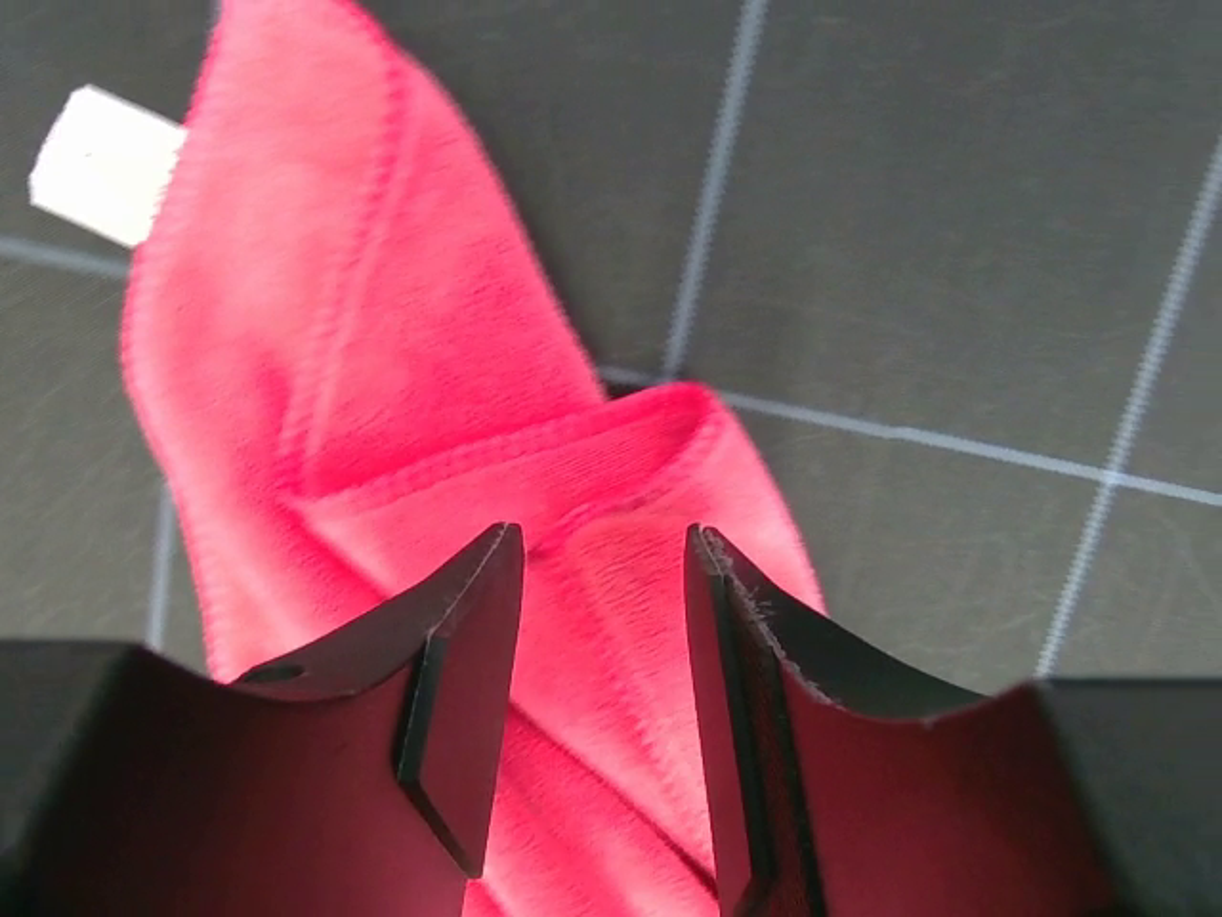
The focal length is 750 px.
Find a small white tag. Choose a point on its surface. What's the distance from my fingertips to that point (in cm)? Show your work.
Where the fingertips would meet: at (599, 548), depth: about 14.9 cm
Small white tag: at (107, 157), depth: about 15.1 cm
Ahead = object depth - fingertip depth = 15.1 - 14.9 = 0.2 cm
Right of the fingertips: about -10.1 cm
Down from the fingertips: about -7.9 cm
Distance = sqrt(ahead^2 + right^2 + down^2) = sqrt(0.2^2 + (-10.1)^2 + (-7.9)^2) = 12.8 cm
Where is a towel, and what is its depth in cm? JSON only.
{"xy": [363, 383], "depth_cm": 15.6}
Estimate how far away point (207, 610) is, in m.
0.161
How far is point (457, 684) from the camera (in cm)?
8.8
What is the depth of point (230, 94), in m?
0.144
